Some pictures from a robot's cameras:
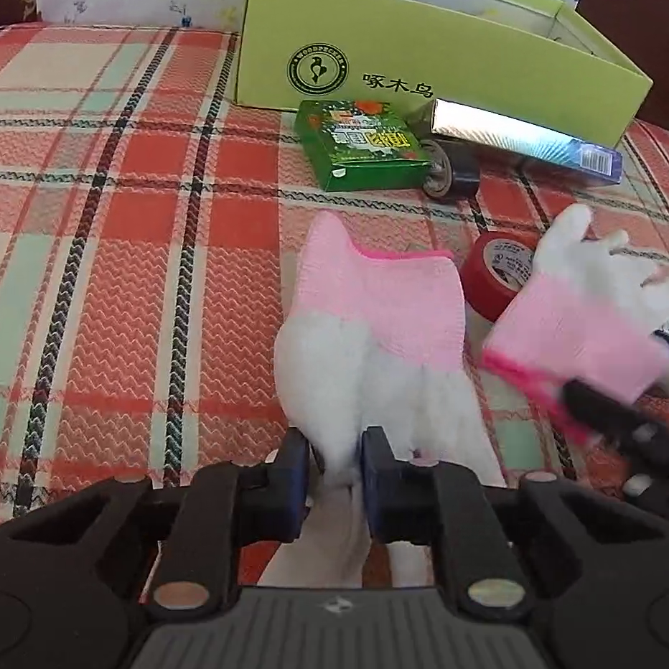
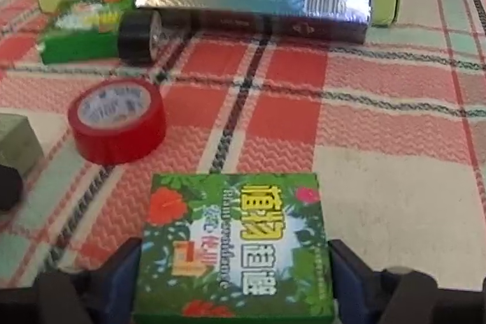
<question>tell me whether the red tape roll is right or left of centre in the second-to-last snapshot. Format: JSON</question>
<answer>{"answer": "right"}</answer>
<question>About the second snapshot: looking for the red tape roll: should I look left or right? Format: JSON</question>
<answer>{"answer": "left"}</answer>
